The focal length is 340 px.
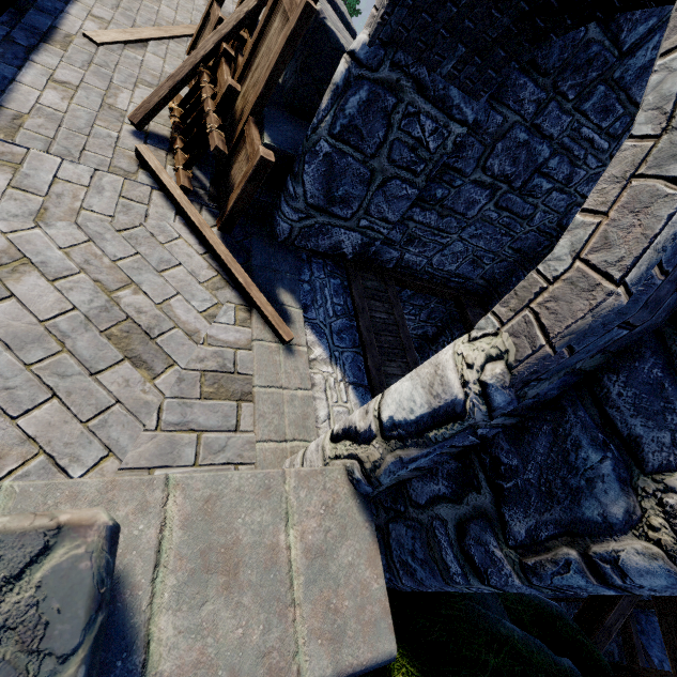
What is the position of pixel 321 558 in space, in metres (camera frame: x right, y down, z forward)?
(-0.09, 1.18, 1.84)

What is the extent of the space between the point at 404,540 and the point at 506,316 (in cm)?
150

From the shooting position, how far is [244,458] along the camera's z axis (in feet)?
9.63

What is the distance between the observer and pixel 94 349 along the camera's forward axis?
2816mm

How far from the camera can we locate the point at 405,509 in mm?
2090

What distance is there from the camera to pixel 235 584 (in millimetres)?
1606

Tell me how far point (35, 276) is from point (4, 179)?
1178mm

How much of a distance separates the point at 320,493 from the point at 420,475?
602 millimetres

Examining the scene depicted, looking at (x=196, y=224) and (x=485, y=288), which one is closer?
(x=196, y=224)

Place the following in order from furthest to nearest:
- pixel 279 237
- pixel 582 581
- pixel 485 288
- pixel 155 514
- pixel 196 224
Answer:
pixel 485 288 > pixel 279 237 > pixel 196 224 > pixel 155 514 > pixel 582 581

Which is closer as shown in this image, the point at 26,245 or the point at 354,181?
the point at 26,245

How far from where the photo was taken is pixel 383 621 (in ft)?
5.99

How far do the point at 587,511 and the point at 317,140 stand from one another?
3727 millimetres

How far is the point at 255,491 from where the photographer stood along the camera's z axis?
1857mm

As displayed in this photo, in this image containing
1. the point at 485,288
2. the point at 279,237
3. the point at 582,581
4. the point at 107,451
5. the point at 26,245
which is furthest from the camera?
the point at 485,288

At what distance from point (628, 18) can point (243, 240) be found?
4380 mm

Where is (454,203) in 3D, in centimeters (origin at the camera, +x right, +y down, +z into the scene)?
(157, -183, 463)

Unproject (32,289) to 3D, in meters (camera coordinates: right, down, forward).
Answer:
(-2.54, -0.41, 2.84)

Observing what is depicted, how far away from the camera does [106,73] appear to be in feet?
15.5

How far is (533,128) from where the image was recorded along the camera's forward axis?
3.89m

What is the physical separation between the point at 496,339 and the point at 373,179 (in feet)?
10.4

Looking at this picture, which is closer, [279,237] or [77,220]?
[77,220]

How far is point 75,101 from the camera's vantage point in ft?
13.7
